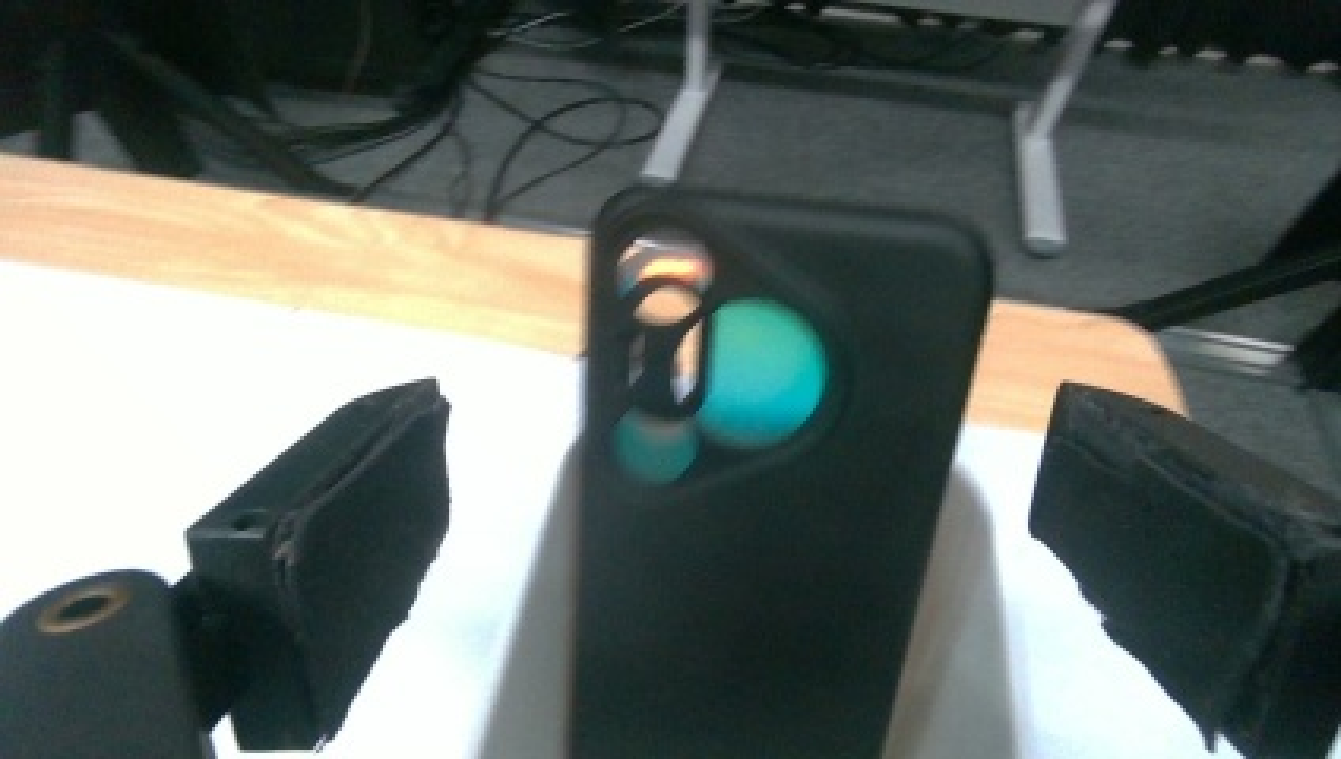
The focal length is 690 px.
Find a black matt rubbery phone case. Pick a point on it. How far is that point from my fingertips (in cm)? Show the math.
Where the fingertips would meet: at (722, 430), depth: about 11.2 cm
Black matt rubbery phone case: at (785, 317), depth: about 12.9 cm
Ahead = object depth - fingertip depth = 12.9 - 11.2 = 1.7 cm
Right of the fingertips: about 1.3 cm
Down from the fingertips: about -2.0 cm
Distance = sqrt(ahead^2 + right^2 + down^2) = sqrt(1.7^2 + 1.3^2 + (-2.0)^2) = 2.9 cm
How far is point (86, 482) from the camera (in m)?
0.253
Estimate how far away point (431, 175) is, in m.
1.394
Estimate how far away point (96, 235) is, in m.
0.362
